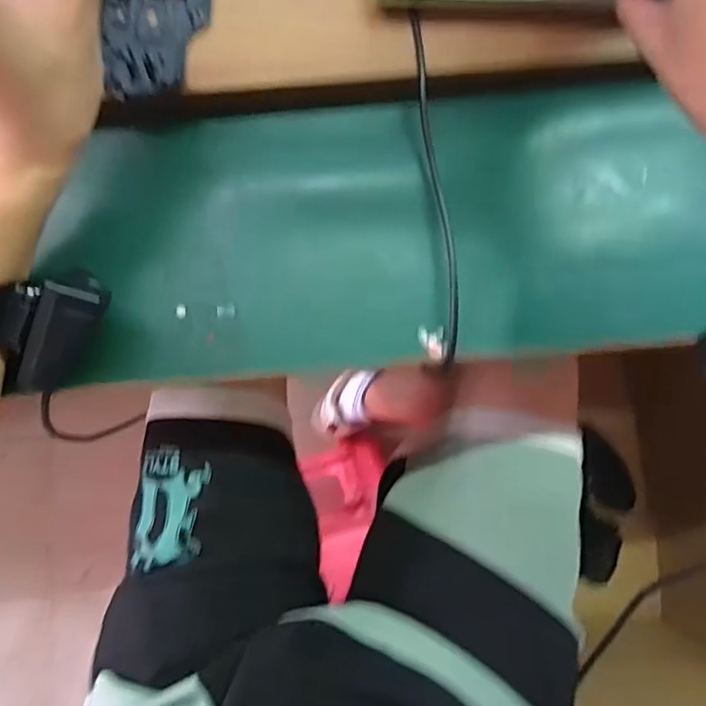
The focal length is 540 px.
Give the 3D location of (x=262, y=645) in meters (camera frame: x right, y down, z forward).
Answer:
(-0.073, 0.216, 0.430)

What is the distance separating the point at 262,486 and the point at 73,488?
0.664 meters

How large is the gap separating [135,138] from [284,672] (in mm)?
407

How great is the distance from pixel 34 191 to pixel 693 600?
3.982 feet

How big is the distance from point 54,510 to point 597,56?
107.5cm

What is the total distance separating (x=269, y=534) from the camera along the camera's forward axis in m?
0.525

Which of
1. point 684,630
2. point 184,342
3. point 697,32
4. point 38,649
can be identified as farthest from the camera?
point 684,630

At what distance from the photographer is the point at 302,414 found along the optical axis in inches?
39.55

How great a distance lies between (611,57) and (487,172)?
13.0 cm

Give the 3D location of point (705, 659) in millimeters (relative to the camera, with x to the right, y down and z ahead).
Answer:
(567, 492, 1047)

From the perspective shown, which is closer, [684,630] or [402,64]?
[402,64]

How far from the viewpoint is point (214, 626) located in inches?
18.44

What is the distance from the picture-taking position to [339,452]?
924 millimetres

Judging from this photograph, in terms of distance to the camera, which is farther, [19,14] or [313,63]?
[313,63]

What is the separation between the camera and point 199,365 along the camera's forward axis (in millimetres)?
327

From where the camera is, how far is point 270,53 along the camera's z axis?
33.6 centimetres

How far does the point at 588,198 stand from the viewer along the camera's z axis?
1.230 ft

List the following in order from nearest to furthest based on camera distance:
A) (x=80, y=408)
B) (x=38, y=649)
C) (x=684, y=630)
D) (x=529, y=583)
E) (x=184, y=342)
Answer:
1. (x=184, y=342)
2. (x=529, y=583)
3. (x=80, y=408)
4. (x=38, y=649)
5. (x=684, y=630)

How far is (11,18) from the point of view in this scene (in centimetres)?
18.5

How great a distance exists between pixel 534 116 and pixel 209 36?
0.842 ft

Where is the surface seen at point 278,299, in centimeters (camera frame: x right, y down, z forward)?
(-5.0, -3.5, 33.9)

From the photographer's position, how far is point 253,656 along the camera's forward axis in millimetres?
425

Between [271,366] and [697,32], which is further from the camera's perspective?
[271,366]
